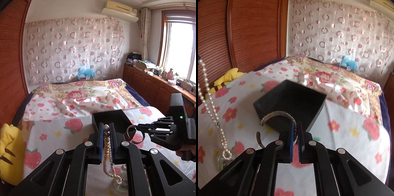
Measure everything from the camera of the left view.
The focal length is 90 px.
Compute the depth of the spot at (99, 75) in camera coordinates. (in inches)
About 86.7 in
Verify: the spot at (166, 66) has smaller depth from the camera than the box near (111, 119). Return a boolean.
False
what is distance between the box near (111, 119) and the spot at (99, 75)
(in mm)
About 1922 mm
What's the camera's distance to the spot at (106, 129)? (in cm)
About 12.5 cm
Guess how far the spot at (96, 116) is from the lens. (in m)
About 0.361 m
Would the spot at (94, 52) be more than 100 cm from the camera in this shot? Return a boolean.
True
